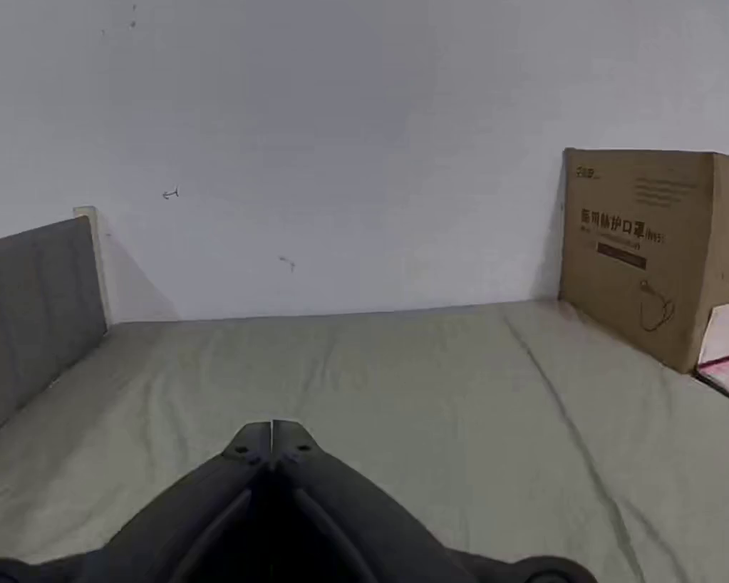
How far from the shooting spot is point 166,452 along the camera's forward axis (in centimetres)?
56.9

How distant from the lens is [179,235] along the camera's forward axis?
1.091 meters

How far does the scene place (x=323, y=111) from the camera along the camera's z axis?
1.057 m

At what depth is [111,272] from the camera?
1.086 metres

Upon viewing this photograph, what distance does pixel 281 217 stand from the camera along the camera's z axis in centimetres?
112.5

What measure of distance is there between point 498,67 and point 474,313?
2.460 feet

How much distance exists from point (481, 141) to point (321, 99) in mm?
493

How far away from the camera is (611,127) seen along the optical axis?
1.207 m

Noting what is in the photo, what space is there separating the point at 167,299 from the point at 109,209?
0.335m

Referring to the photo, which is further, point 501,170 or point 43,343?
point 501,170

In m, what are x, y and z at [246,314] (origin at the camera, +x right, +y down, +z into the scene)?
(-0.355, 0.073, 1.197)

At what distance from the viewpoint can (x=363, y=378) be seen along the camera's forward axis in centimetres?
84.9

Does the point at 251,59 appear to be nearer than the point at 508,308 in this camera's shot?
Yes

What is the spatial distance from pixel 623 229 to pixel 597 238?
0.408 feet

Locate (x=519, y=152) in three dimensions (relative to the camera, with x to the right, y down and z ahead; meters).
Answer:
(0.501, -0.416, 1.185)

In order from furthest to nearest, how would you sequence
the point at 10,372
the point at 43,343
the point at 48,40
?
the point at 48,40 > the point at 43,343 > the point at 10,372

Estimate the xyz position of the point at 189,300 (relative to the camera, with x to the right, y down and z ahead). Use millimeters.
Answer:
(-530, 33, 1153)

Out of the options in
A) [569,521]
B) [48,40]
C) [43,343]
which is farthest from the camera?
[48,40]

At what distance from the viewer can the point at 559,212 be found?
4.151 feet

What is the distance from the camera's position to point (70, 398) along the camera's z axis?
2.220 ft

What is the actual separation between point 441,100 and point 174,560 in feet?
4.049

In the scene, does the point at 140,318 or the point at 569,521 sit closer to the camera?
the point at 569,521

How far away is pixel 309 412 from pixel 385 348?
1.035 ft
